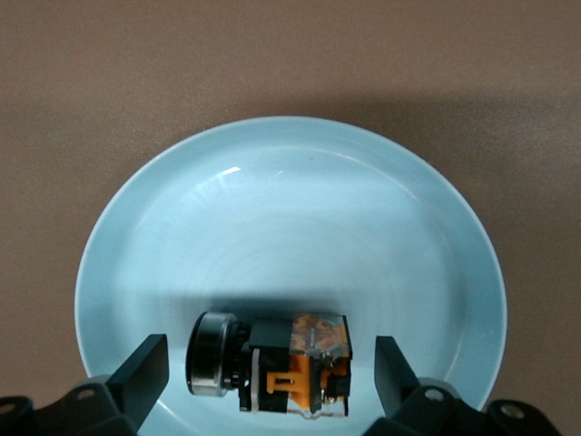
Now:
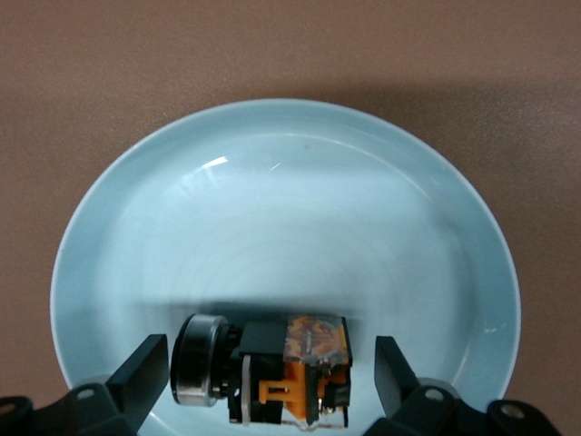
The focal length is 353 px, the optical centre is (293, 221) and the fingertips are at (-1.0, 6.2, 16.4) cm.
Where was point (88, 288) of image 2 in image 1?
[109, 287]
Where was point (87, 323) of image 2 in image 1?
[106, 319]
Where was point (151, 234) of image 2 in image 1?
[167, 238]
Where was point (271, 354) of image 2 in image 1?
[278, 348]
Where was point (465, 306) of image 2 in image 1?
[456, 306]
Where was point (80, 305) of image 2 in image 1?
[100, 302]
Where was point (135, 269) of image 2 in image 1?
[152, 269]
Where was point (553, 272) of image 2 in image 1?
[538, 274]
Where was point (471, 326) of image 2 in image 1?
[462, 325]
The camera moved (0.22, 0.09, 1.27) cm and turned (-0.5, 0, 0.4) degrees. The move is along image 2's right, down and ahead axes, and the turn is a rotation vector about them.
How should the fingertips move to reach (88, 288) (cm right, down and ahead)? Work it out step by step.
In image 1: (109, 287)
Lens distortion: small
With the camera's turn undone = (109, 287) rotated by (0.5, 0, -0.4) degrees = (110, 285)
Parallax in x = 110 - 88 = 22 px
Pixels from centre = 110 - 293 = -183 px
Depth = (focal length × move right - pixels from centre × move ahead) / parallax = (353 × 0.22 - (-183) × 1.27) / 22 = (77.66 - (-232.41)) / 22 = 310.07 / 22 = 14.1 cm
Right of the camera = (x - centre x) × depth / focal length = (88 - 293) × 14.1 / 353 = -8.2 cm
Down from the camera = (y - centre y) × depth / focal length = (288 - 221) × 14.1 / 353 = 2.7 cm
From the fingertips = (right, down, depth) - fingertips = (-8.2, 2.7, 14.1) - (-1.0, 6.2, 16.4) = (-7.2, -3.5, -2.3) cm
Between the fingers? no
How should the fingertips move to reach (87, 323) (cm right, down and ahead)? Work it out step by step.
In image 1: (106, 319)
Lens distortion: small
With the camera's turn undone = (106, 319) rotated by (0.5, 0, -0.4) degrees = (107, 317)
Parallax in x = 107 - 87 = 20 px
Pixels from centre = 107 - 293 = -186 px
Depth = (focal length × move right - pixels from centre × move ahead) / parallax = (353 × 0.22 - (-186) × 1.27) / 20 = (77.66 - (-236.22)) / 20 = 313.88 / 20 = 15.7 cm
Right of the camera ≈ -9.3 cm
Down from the camera ≈ 4.6 cm
From the fingertips = (right, down, depth) - fingertips = (-9.3, 4.6, 15.7) - (-1.0, 6.2, 16.4) = (-8.3, -1.6, -0.7) cm
Between the fingers? no
